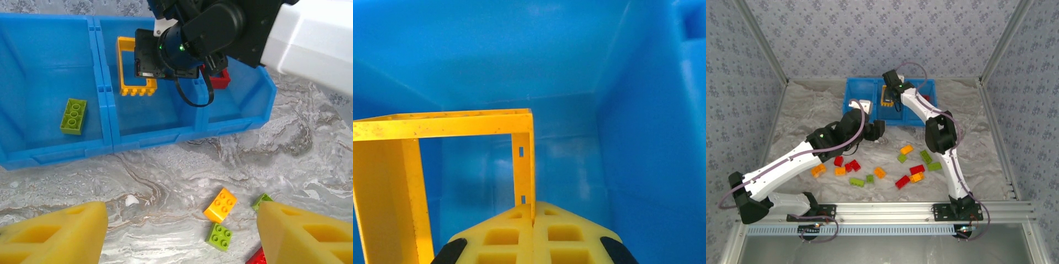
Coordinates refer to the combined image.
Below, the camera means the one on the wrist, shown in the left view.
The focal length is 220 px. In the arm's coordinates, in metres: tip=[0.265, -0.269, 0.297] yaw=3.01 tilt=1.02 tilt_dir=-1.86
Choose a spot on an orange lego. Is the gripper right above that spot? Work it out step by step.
Orange lego: at (220, 205)
Spot straight below the gripper: (137, 250)
Error right in the picture ≈ 0.131 m
Error up in the picture ≈ 0.070 m
Picture right, in the arm's axes = (cos(yaw), sin(yaw)) = (cos(3.01), sin(3.01)) = (-0.991, 0.131)
Picture up, in the arm's axes = (-sin(yaw), cos(yaw)) = (-0.131, -0.991)
Move = error right × picture right + error up × picture up = 0.131 × (-0.991, 0.131) + 0.070 × (-0.131, -0.991) = (-0.139, -0.052) m
Goal = tip + move = (0.265, -0.269) + (-0.139, -0.052) = (0.126, -0.321) m
Length of the move = √((-0.139)² + (-0.052)²) = 0.148 m
Lined up (within 0.02 m)? 0.148 ≥ 0.02, so no
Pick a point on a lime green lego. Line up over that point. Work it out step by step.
Lime green lego: at (73, 116)
Spot straight below the gripper: (137, 250)
Error right in the picture ≈ -0.137 m
Error up in the picture ≈ 0.210 m
Picture right, in the arm's axes = (cos(yaw), sin(yaw)) = (cos(3.01), sin(3.01)) = (-0.991, 0.131)
Picture up, in the arm's axes = (-sin(yaw), cos(yaw)) = (-0.131, -0.991)
Move = error right × picture right + error up × picture up = -0.137 × (-0.991, 0.131) + 0.210 × (-0.131, -0.991) = (0.108, -0.226) m
Goal = tip + move = (0.265, -0.269) + (0.108, -0.226) = (0.373, -0.495) m
Length of the move = √(0.108² + (-0.226)²) = 0.250 m
Lined up before moving (within 0.02 m)? 0.250 ≥ 0.02, so no
